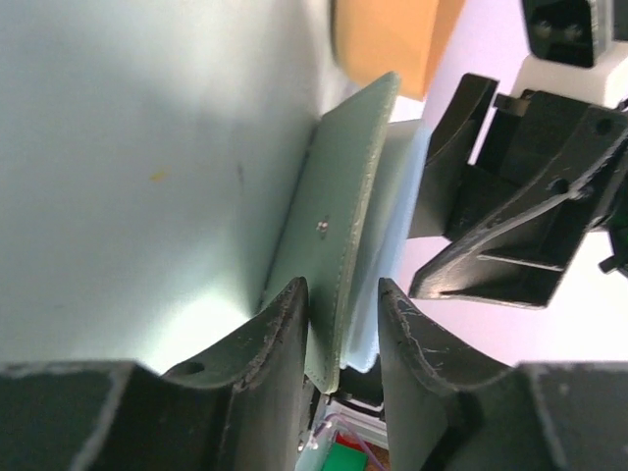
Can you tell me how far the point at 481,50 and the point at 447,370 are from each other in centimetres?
78.7

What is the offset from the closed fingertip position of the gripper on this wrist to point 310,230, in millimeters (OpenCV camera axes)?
(-11, -20, 17)

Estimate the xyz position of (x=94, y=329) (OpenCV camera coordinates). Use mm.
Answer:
(-51, 22, 102)

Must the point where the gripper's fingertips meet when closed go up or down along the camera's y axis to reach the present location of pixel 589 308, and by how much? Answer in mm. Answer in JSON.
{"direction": "down", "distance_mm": 113}

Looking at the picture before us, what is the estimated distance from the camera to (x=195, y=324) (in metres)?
0.150

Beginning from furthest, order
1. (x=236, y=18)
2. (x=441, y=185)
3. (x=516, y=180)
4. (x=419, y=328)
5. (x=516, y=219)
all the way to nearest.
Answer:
(x=441, y=185)
(x=516, y=180)
(x=516, y=219)
(x=236, y=18)
(x=419, y=328)

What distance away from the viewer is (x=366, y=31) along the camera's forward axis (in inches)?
6.62

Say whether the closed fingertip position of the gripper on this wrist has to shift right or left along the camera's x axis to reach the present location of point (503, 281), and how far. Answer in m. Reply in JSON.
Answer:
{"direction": "right", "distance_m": 0.086}

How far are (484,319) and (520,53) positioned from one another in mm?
481

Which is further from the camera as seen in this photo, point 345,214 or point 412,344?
point 345,214

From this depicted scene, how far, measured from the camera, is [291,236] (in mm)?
189

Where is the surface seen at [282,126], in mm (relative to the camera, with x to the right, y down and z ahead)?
(-12, -44, 170)

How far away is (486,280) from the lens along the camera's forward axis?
199 millimetres

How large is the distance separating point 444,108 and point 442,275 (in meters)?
0.642

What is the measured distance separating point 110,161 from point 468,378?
0.267 feet

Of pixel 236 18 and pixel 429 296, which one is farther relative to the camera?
pixel 429 296

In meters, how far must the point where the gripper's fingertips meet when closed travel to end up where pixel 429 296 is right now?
0.056

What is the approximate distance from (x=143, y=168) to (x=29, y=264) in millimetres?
32

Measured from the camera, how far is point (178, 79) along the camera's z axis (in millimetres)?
103

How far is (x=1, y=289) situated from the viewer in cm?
7.6

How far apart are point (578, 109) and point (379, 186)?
0.126 metres

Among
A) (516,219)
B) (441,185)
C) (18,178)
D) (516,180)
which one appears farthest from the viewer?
(441,185)

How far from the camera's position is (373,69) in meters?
0.182

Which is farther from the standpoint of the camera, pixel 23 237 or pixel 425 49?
pixel 425 49

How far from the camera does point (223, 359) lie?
80 millimetres

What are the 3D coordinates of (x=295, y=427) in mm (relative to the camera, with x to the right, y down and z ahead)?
(-5, 51, 113)

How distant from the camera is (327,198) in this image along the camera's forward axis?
0.518ft
